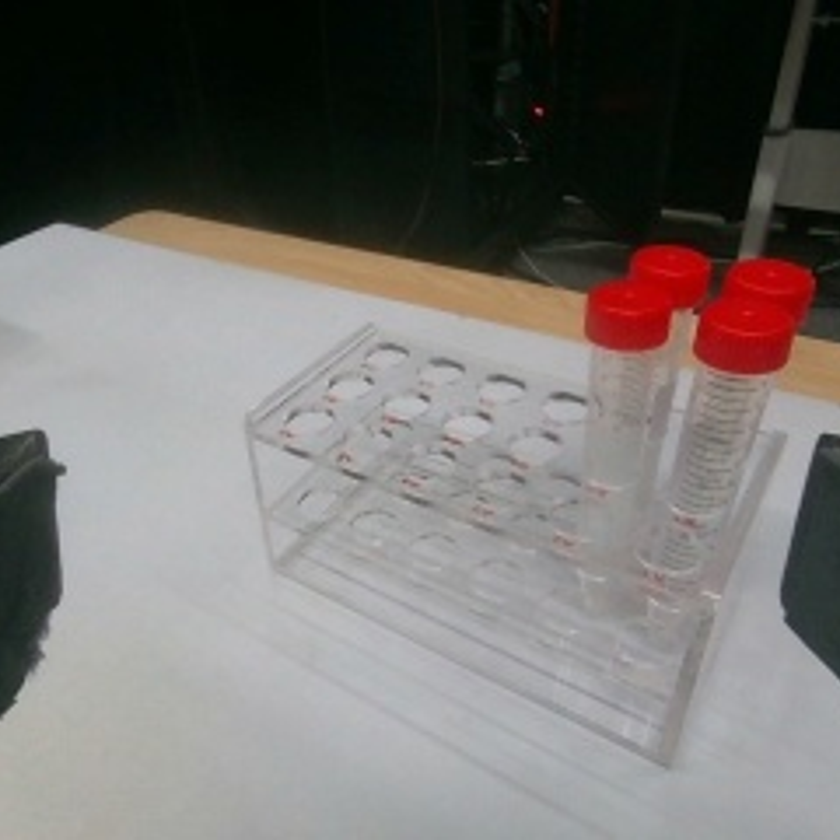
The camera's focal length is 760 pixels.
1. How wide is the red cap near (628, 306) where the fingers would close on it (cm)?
2.0 centimeters.
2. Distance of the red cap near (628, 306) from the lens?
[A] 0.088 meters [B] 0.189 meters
B
